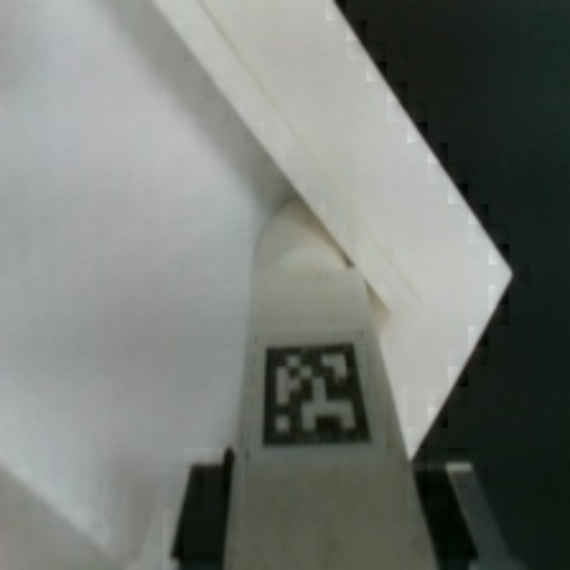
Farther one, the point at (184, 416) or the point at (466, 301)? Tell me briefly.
The point at (184, 416), it's more distant.

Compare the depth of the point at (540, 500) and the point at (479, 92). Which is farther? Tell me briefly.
The point at (540, 500), it's more distant.

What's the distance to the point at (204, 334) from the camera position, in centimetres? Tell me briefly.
The depth is 15.2cm.

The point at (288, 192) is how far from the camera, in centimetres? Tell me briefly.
It's 14.0cm away.

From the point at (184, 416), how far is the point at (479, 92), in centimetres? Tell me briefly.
Roughly 12.8cm.

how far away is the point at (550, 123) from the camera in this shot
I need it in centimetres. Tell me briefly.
That's 14.3cm.

